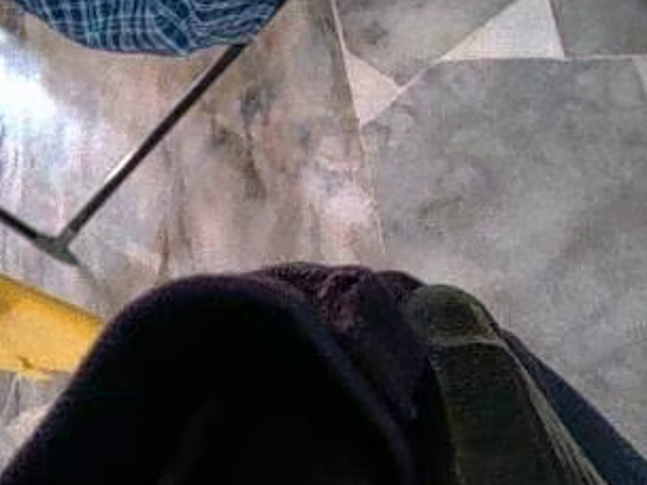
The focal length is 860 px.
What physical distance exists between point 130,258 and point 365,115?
0.39 m

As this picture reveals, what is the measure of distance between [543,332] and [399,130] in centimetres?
29.6

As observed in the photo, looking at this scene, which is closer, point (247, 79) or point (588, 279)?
point (588, 279)

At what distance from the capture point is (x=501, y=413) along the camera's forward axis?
65 mm

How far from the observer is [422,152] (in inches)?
37.73

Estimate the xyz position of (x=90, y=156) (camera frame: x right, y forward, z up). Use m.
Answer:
(-0.349, 1.293, 0.128)

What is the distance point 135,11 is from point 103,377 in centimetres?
53.3

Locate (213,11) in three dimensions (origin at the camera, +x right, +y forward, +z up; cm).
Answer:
(-7.0, 55.3, 14.6)

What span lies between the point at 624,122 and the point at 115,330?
848mm

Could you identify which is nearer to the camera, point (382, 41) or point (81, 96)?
point (382, 41)

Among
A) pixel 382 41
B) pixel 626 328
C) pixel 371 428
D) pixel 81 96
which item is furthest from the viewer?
pixel 81 96

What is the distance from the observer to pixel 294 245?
101.6 cm

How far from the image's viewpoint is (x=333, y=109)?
1.05 meters

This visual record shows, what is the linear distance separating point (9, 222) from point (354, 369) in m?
1.20

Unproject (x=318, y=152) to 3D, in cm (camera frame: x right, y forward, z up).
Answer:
(-0.7, 104.3, 10.7)

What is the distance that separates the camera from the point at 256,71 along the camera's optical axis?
3.759 ft

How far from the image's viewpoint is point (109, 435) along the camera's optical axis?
0.200ft

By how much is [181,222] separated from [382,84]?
322mm

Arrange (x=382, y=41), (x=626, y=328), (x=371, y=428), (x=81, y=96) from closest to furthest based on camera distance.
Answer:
(x=371, y=428) < (x=626, y=328) < (x=382, y=41) < (x=81, y=96)

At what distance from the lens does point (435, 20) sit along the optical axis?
39.61 inches

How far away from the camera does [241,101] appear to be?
114.4 cm

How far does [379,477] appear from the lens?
6.1 cm

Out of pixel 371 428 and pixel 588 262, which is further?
pixel 588 262
